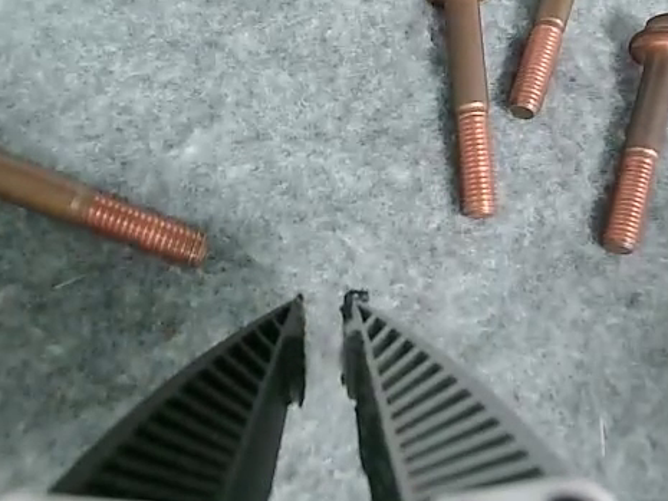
Input: Of point (586, 165) and the lone bolt at (45, 178), which one is farther from the camera?
Output: point (586, 165)
Input: Can you tell if point (262, 46) is more than 400 mm away from the camera?
Output: no
Input: Could you tell me how far apart the lone bolt at (45, 178) and point (378, 175) really are? (in mm) Number only.
Output: 79
Input: Is point (438, 328) out past 90 mm from the camera?
Output: yes
Input: Looking at this photo, what's the depth of point (92, 175)? (in mm) Number only.
Output: 152
Input: At what distance from the camera does point (378, 175) appear? (in mm) Number only.
Output: 167
